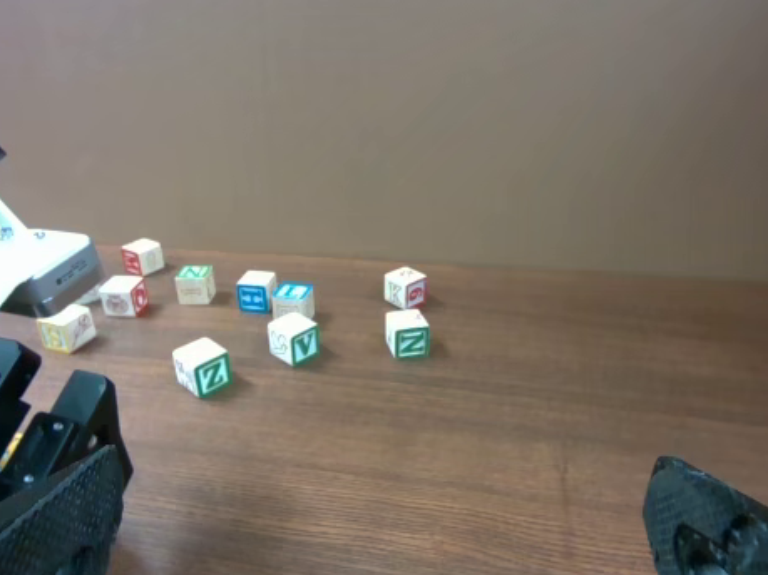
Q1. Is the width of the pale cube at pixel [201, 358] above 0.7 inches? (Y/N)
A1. Y

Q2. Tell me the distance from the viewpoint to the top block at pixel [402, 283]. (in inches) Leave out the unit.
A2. 20.7

